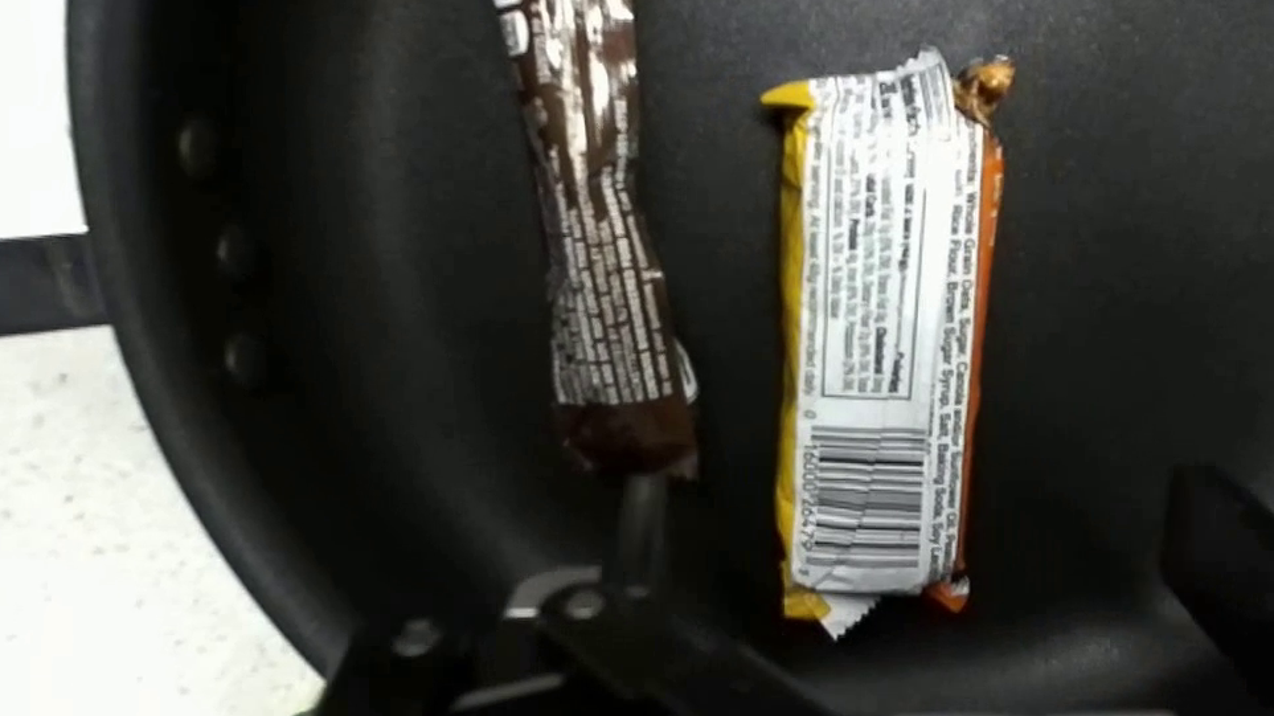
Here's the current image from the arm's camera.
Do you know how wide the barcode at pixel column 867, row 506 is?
2.2 cm.
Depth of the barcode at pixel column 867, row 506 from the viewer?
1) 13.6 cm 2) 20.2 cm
2)
